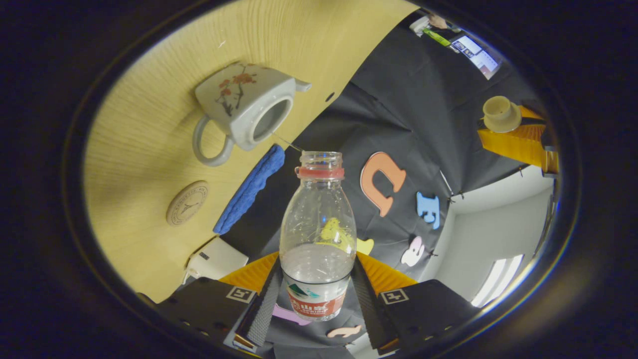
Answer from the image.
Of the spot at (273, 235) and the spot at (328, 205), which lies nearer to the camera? spot at (328, 205)
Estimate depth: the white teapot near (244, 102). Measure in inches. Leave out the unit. 3.5
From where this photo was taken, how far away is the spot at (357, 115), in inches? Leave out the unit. 34.9
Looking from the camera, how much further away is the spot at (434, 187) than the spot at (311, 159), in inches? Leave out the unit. 39.2
